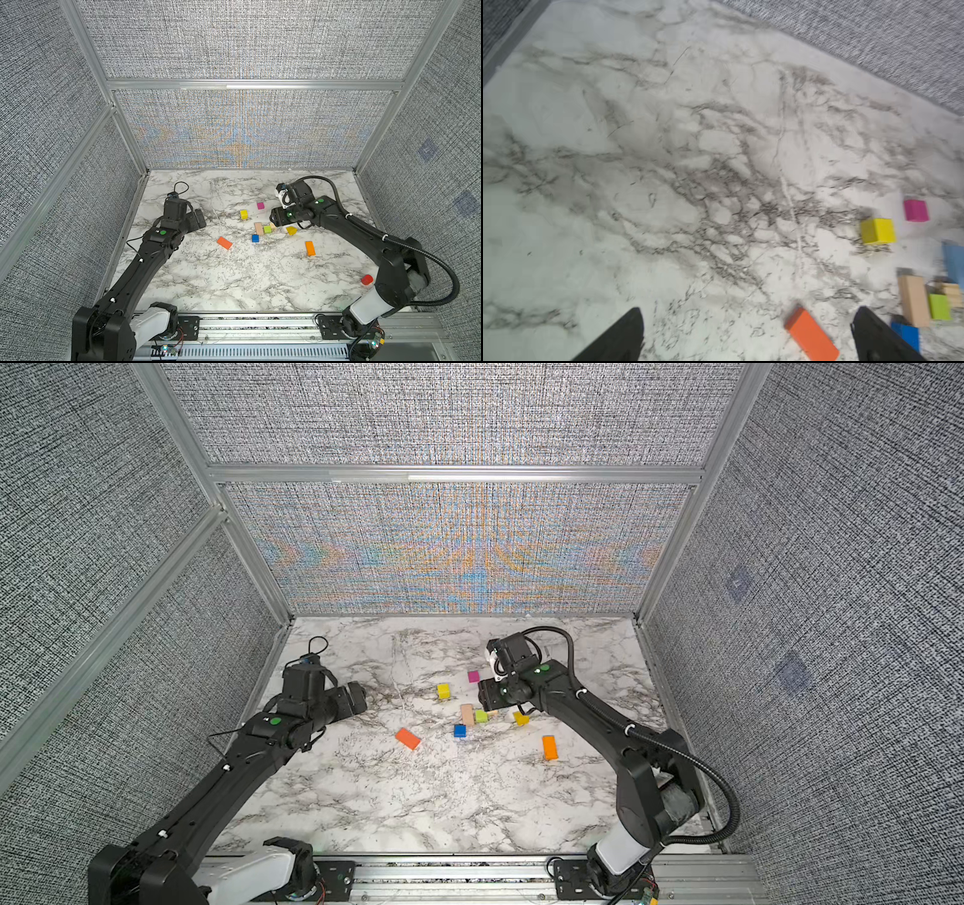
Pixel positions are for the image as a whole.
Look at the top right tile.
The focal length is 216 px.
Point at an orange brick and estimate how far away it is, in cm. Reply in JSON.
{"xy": [812, 340], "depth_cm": 24.2}
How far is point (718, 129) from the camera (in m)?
0.30
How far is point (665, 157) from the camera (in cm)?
27.2
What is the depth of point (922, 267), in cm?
32.8
